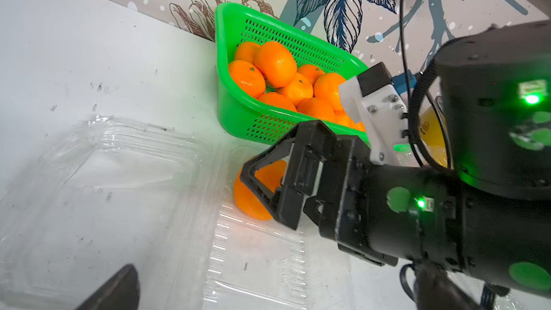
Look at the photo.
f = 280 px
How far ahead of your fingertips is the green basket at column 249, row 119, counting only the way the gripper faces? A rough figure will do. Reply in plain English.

The green basket is 11 inches ahead.

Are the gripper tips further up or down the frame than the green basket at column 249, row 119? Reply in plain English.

The gripper tips are further down in the frame.

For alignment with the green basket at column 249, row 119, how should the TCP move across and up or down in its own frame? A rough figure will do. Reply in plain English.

Move the gripper 1 inch to the left and 4 inches down.

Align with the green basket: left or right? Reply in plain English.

Should be left.

